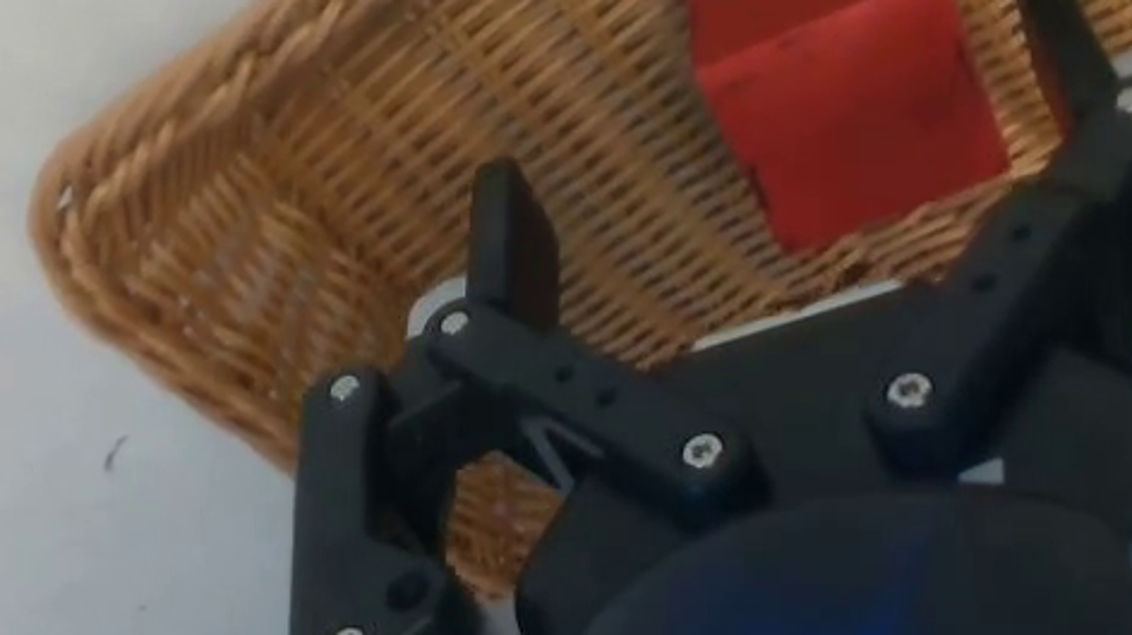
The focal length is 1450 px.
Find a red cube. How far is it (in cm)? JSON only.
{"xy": [847, 65], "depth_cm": 28.1}
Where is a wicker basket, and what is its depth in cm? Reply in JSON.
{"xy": [303, 207], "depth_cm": 36.2}
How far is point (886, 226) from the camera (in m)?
0.37
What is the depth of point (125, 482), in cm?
44.3
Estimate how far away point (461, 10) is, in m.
0.33
